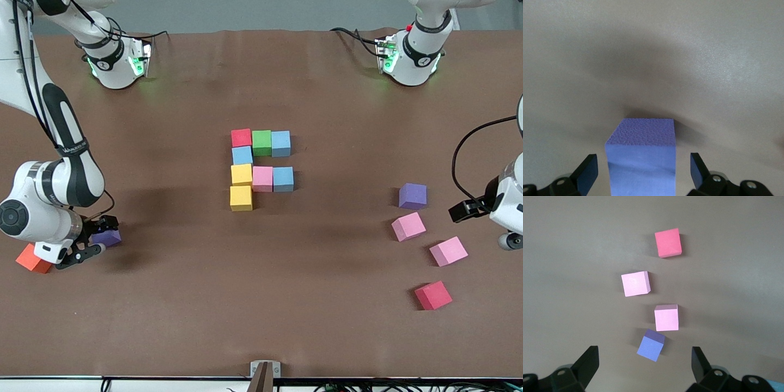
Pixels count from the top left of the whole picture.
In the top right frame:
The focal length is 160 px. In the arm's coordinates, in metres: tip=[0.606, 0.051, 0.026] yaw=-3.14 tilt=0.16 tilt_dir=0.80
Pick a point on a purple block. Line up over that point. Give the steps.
Purple block: at (642, 157)
Where the gripper would land: (644, 156)
Error right in the picture ≈ 0.003 m
Error up in the picture ≈ 0.017 m
Picture right, in the arm's axes = (cos(yaw), sin(yaw)) = (cos(-3.14), sin(-3.14)) = (-1.000, -0.002)
Picture up, in the arm's axes = (-sin(yaw), cos(yaw)) = (0.002, -1.000)
Move = error right × picture right + error up × picture up = 0.003 × (-1.000, -0.002) + 0.017 × (0.002, -1.000) = (-0.003, -0.017) m
New position = tip + move = (0.606, 0.051) + (-0.003, -0.017) = (0.603, 0.034) m
Length of the move = √((-0.003)² + (-0.017)²) = 0.017 m
Lined up before the move (within 0.02 m)? 0.017 < 0.02, so yes
